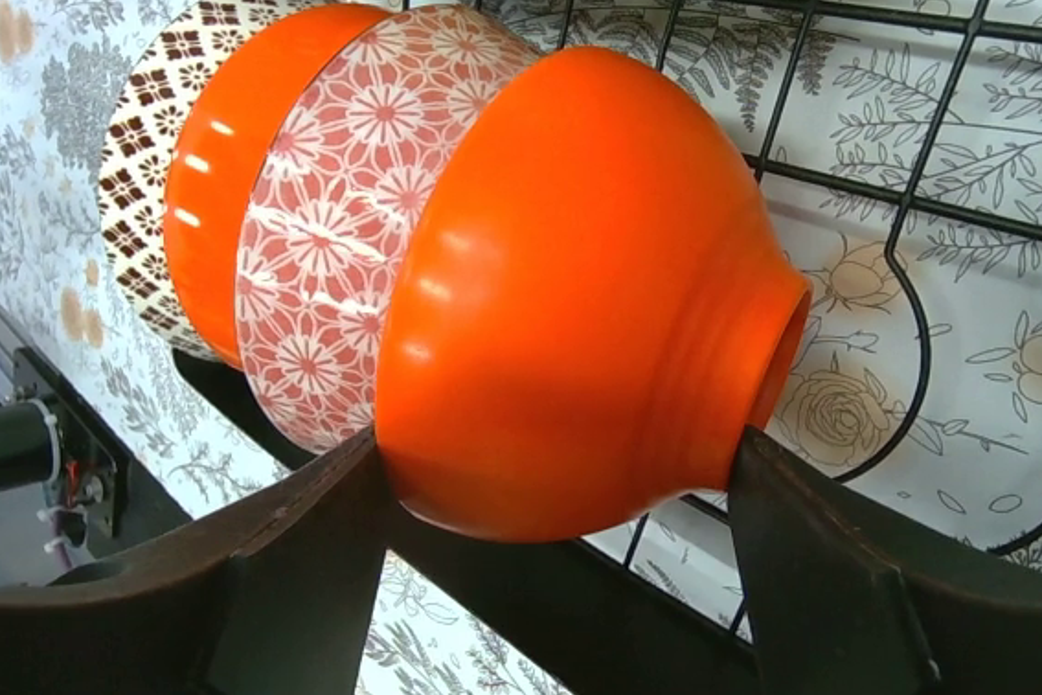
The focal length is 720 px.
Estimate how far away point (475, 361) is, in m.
0.115
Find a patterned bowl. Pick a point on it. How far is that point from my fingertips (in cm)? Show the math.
Where the fingertips would meet: at (561, 439), depth: about 14.9 cm
Patterned bowl: at (370, 136), depth: about 13.1 cm
Ahead = object depth - fingertip depth = 13.1 - 14.9 = -1.8 cm
Right of the fingertips: about -3.5 cm
Down from the fingertips: about -5.7 cm
Total distance = sqrt(ahead^2 + right^2 + down^2) = sqrt((-1.8)^2 + (-3.5)^2 + (-5.7)^2) = 6.9 cm
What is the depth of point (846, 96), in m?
0.184
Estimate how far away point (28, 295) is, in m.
0.572
